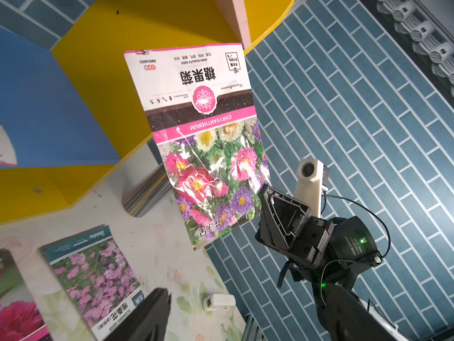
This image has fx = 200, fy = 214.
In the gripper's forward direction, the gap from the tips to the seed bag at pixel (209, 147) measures 13.0 cm.
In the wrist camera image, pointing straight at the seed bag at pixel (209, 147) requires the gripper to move up.
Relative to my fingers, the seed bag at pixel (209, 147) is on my left.
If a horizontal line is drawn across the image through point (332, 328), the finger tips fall above it.
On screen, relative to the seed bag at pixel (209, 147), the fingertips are lower.
